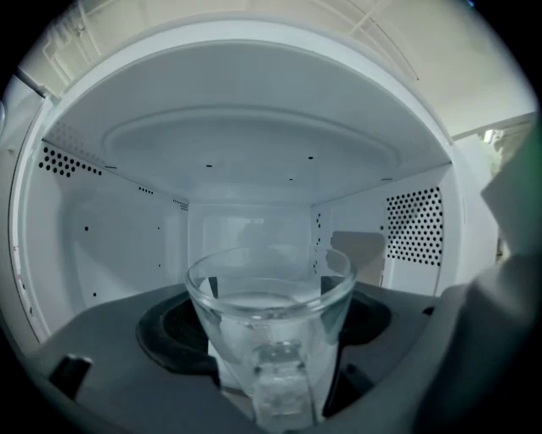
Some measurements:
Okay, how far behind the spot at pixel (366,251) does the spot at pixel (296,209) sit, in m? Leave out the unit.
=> 0.149
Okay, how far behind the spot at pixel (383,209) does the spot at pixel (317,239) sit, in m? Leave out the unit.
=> 0.152
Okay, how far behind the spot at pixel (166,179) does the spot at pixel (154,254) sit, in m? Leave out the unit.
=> 0.053
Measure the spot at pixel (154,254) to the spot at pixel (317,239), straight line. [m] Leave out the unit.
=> 0.314
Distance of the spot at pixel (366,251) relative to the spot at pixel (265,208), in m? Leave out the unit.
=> 0.205
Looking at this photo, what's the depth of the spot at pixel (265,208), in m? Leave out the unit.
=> 0.281
